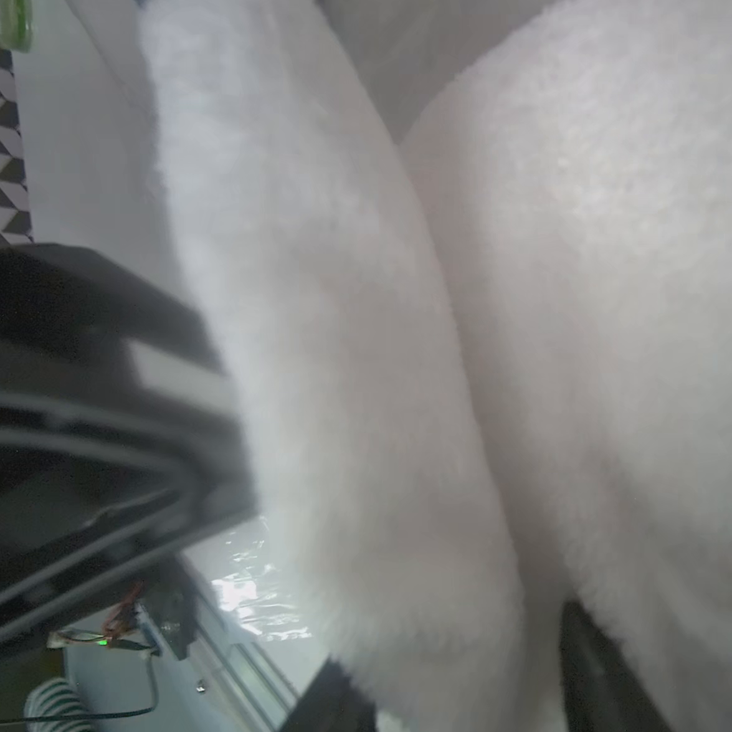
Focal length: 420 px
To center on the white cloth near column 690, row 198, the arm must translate right.
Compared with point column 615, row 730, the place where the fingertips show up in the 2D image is higher.
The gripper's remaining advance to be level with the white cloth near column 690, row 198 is 0.6 cm.
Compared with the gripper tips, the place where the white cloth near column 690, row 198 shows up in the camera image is higher.
